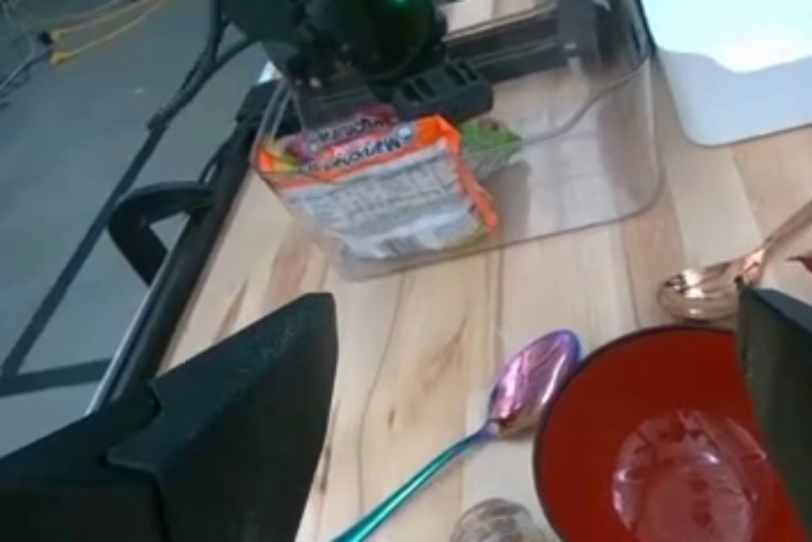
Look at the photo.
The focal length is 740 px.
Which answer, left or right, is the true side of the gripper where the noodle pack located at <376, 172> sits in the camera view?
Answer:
left
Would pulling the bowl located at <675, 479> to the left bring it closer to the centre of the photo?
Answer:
yes
